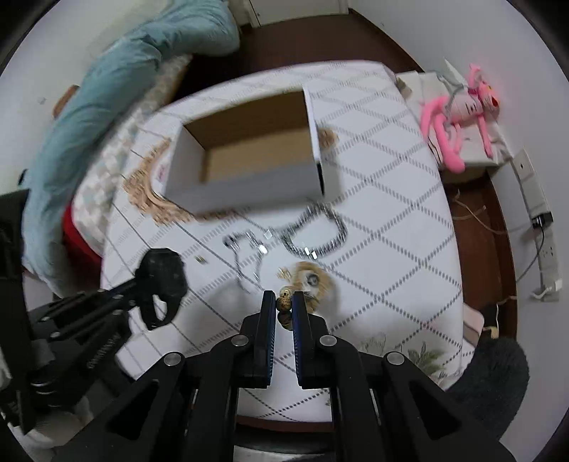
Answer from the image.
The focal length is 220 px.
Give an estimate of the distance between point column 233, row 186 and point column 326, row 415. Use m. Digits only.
0.271
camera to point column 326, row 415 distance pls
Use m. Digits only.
0.184
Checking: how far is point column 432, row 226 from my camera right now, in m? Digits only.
0.208
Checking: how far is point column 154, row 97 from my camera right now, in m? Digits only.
0.472
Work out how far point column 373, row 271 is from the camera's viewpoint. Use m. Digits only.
0.215
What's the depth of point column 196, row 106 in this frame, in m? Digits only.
0.363
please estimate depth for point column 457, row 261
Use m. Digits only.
0.192
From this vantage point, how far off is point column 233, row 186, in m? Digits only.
0.218
